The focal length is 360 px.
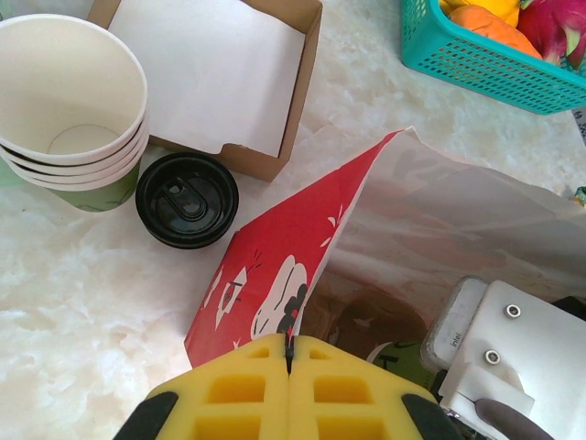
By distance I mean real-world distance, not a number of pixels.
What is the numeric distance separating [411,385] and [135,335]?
0.299m

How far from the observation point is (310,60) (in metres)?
0.389

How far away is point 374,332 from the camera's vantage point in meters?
0.330

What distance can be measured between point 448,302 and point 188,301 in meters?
0.249

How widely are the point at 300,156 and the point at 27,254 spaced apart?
0.918 ft

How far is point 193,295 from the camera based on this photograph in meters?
0.338

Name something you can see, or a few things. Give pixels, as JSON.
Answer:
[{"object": "paper bag", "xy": [275, 266]}]

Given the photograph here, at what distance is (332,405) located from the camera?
6.2 centimetres

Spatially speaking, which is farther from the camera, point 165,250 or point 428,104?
point 428,104

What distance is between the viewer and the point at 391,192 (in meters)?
0.160

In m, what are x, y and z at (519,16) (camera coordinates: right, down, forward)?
(0.360, -0.319, 0.552)

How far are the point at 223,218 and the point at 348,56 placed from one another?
0.295m

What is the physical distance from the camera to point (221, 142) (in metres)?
0.374

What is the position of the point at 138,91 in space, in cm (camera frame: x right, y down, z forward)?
(-9.2, -8.1, 22.1)

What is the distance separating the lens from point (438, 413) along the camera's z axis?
0.194 ft

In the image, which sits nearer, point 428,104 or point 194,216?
point 194,216

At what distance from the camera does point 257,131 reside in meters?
0.390

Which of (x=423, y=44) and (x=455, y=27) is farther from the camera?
(x=423, y=44)
